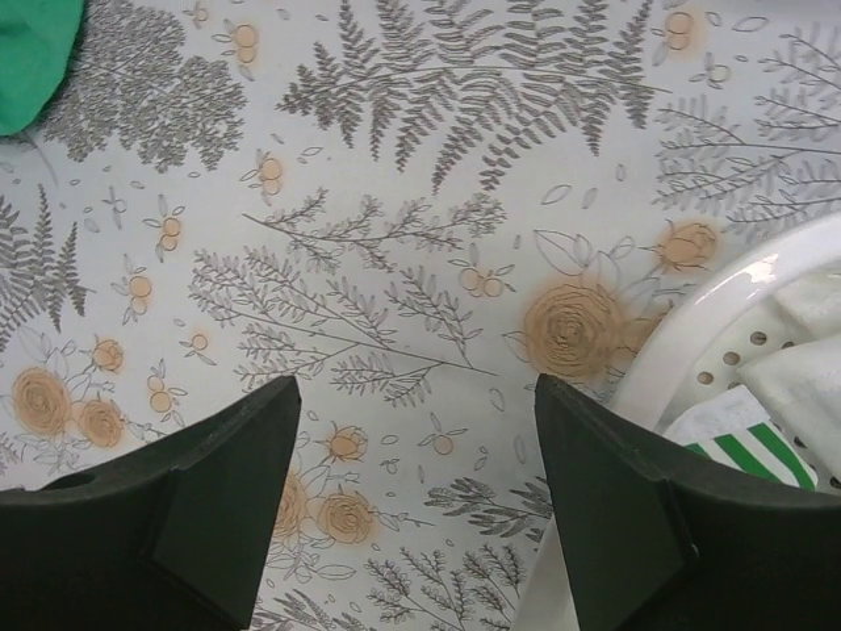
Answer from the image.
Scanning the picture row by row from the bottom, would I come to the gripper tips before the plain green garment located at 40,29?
Yes

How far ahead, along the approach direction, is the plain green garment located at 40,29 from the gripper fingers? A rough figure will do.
18 cm

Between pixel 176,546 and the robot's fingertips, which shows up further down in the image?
Pixel 176,546

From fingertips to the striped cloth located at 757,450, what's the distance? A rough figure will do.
13 cm

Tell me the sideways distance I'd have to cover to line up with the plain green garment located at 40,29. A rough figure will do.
Left: 18 cm

